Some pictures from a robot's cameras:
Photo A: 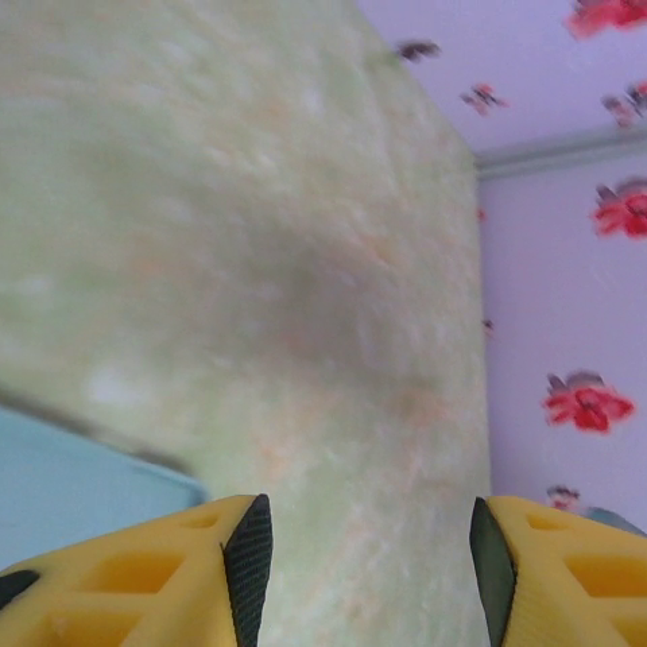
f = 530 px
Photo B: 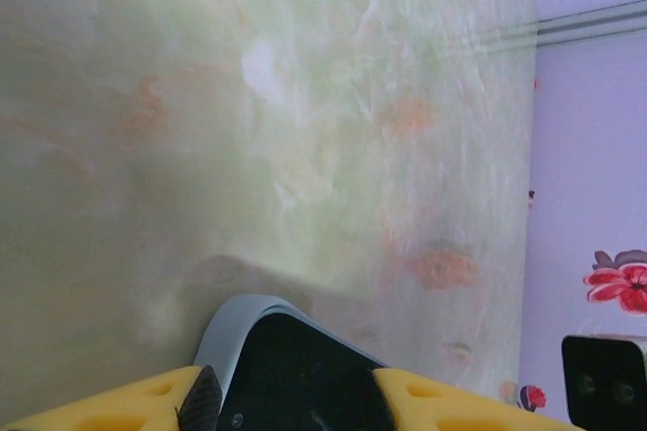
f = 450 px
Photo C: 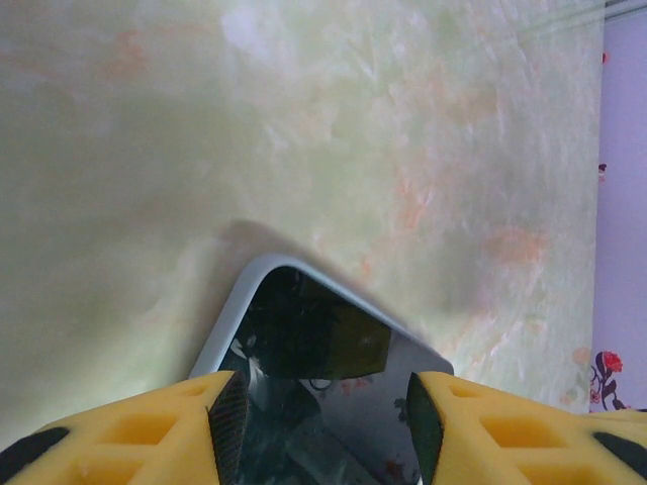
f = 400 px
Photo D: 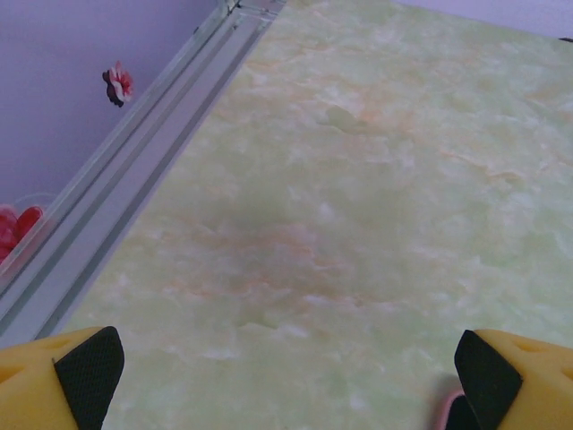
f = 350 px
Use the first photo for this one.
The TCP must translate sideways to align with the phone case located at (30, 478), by 11.8 centimetres left.
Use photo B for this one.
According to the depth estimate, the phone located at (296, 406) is 11.3 centimetres from the camera.
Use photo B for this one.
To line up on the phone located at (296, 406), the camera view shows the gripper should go down.
